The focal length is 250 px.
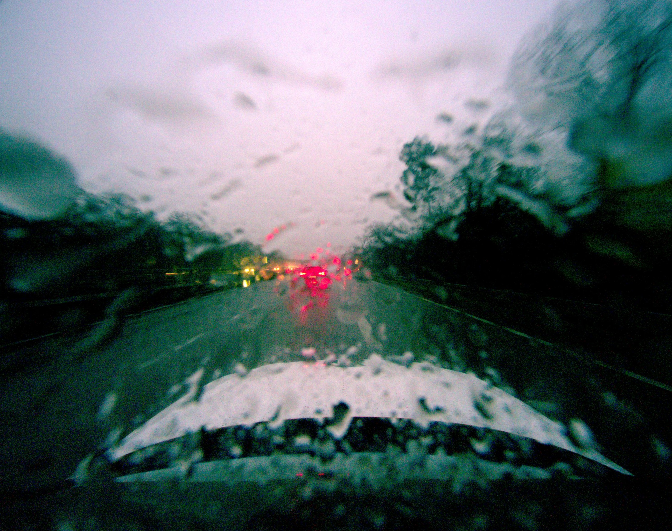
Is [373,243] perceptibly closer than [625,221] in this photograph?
No

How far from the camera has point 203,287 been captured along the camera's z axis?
1578 centimetres

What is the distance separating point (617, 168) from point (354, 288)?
45.9 meters

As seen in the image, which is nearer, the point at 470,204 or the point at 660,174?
the point at 660,174

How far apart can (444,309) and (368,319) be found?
3555mm

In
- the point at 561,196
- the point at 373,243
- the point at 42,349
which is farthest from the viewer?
the point at 373,243

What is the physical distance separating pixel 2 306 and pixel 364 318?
9710mm

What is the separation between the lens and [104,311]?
8.27 metres

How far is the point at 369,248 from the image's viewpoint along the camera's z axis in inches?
1983

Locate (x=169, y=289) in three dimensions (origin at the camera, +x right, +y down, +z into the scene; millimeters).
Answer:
(-8857, 1291, 13026)

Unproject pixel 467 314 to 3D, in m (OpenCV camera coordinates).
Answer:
(3.97, 1.56, 7.86)

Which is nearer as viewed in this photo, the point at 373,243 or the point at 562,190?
the point at 562,190

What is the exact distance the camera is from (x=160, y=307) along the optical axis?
944 cm

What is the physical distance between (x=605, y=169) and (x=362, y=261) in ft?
148

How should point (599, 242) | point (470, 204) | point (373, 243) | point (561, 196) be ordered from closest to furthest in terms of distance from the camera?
1. point (599, 242)
2. point (561, 196)
3. point (470, 204)
4. point (373, 243)

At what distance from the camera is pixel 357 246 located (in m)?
50.5

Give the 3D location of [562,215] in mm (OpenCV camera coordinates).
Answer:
(5075, -1090, 5750)

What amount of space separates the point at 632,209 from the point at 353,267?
45646 mm

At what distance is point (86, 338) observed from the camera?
561cm

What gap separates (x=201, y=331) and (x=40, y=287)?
6.16 metres

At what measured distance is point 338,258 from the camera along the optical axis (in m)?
50.8

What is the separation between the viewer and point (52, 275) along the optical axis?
25.5 ft

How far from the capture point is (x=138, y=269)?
11183 mm
